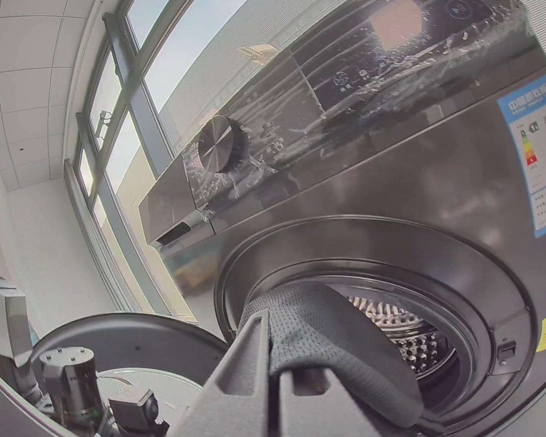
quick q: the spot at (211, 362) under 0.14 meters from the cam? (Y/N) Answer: N
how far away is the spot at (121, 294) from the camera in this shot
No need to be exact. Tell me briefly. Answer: 2.9 meters or so.
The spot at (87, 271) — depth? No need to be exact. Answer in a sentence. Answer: Its depth is about 2.7 meters.
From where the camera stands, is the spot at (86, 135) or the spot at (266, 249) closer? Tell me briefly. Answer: the spot at (266, 249)
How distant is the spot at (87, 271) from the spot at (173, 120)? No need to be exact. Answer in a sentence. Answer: The distance is about 3.2 meters.
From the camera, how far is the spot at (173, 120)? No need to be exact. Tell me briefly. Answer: 1.2 meters or so.
